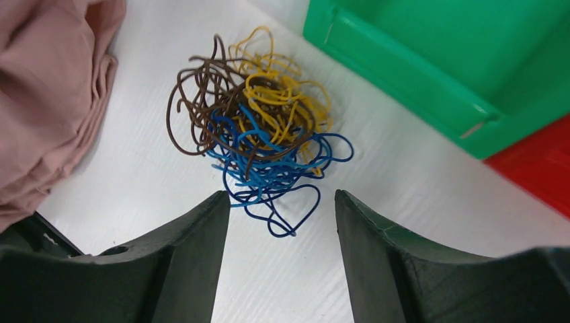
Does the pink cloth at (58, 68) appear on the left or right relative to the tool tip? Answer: Left, I think.
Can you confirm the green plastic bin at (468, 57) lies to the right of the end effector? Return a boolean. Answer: true
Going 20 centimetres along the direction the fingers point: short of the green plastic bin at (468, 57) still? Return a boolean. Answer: false
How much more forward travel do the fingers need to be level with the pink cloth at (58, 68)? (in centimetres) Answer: 13.7 centimetres in the pointing direction.
